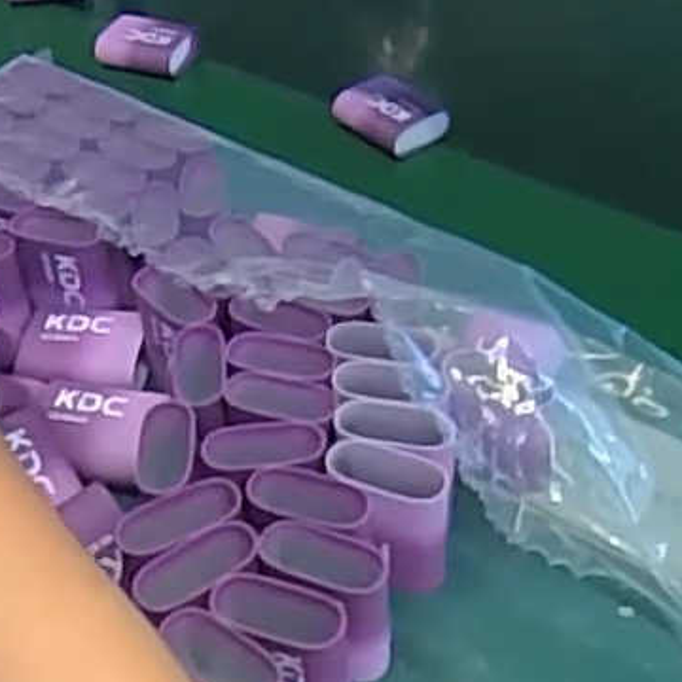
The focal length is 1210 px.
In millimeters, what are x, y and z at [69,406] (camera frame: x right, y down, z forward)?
(-87, 21, 390)

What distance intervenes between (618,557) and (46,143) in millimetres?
261

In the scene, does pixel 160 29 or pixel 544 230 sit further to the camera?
pixel 160 29

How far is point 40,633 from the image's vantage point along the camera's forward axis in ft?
0.724

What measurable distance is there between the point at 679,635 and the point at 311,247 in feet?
0.529

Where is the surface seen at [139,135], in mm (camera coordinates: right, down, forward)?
(-76, -78, 452)

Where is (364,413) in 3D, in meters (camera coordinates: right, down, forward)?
(0.007, 0.021, 0.349)

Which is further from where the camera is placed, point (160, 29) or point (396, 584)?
point (160, 29)

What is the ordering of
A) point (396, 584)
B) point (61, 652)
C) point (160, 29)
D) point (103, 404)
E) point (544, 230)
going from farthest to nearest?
point (160, 29) → point (544, 230) → point (103, 404) → point (396, 584) → point (61, 652)

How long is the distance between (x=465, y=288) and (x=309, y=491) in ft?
0.332

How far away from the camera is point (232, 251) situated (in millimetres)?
400

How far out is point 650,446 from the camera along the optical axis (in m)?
0.380

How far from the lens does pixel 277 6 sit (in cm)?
116.5

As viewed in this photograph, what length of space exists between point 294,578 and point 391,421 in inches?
2.31

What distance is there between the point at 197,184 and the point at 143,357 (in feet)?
0.213

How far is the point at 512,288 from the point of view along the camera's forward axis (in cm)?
40.2

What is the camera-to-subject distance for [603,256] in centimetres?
50.4

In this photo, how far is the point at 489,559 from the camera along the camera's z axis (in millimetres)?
360

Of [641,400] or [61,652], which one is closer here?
[61,652]

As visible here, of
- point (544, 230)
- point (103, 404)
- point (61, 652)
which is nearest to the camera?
point (61, 652)

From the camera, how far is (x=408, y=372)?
1.173ft

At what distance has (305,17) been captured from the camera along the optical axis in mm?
1179
